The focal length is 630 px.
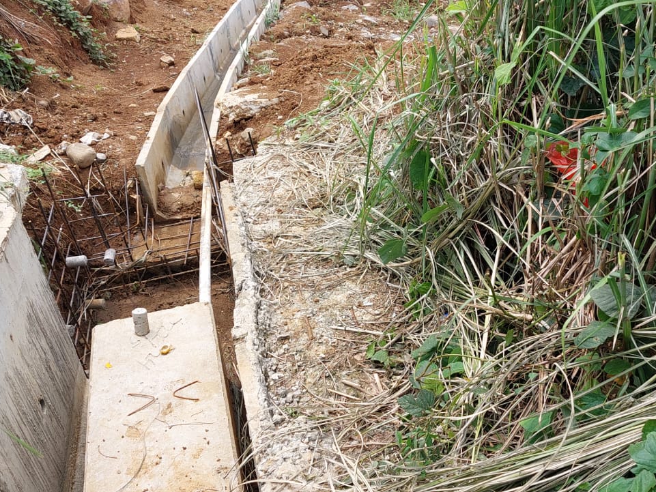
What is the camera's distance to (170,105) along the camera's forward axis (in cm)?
710

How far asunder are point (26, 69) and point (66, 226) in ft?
8.88

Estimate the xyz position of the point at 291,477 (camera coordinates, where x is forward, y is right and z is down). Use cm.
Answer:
(218, -12, 80)

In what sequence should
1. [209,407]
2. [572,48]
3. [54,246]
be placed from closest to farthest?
[572,48], [209,407], [54,246]

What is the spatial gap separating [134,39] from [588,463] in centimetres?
947

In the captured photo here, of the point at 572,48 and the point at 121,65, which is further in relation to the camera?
the point at 121,65

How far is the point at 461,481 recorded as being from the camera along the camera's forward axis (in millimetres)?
1733

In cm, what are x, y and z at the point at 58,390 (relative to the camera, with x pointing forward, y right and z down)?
(408, -164, 89)

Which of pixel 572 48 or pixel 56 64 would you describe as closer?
pixel 572 48

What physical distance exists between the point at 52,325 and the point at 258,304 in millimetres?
1905

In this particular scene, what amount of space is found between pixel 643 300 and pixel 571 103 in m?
0.92

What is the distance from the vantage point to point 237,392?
3.89 metres

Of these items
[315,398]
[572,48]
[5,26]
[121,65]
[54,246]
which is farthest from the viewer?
[121,65]

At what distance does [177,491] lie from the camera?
2768mm

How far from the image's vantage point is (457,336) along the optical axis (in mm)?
2319

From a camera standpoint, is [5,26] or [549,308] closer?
[549,308]

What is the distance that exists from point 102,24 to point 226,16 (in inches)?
68.3

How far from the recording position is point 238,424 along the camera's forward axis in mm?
3403

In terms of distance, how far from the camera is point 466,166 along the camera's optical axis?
253 cm

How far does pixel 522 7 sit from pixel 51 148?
5.64 m

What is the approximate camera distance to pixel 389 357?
254 centimetres

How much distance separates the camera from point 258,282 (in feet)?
10.3

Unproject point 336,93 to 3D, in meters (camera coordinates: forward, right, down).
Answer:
(4.62, 0.07, -1.12)
